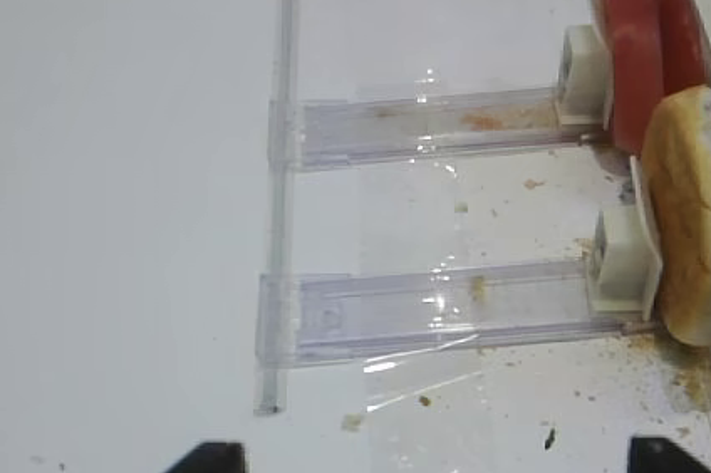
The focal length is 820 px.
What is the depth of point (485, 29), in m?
0.420
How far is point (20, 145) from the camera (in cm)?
39.2
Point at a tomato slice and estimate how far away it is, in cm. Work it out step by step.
Position in the image: (631, 10)
Opposite edges: (613, 52), (660, 49)
Apparent span = √((660 − 613)² + (52 − 49)²) = 47 px
Actual span ≈ 1.8 cm
Distance from the camera = focal length × actual span / apparent span = 820 × 1.8 / 47 = 31.4 cm
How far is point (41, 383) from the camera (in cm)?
31.9
